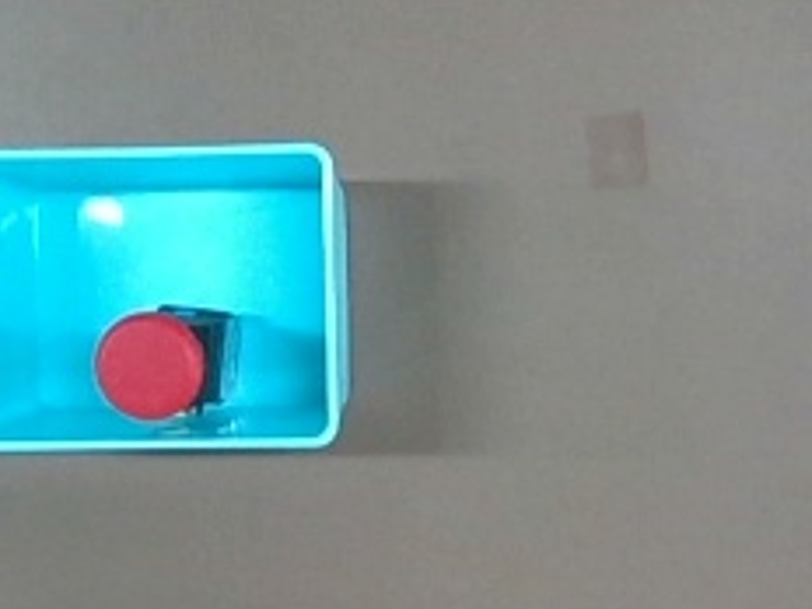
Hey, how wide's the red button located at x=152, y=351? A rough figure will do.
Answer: 4 cm.
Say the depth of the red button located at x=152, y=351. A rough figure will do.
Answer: 47 cm.
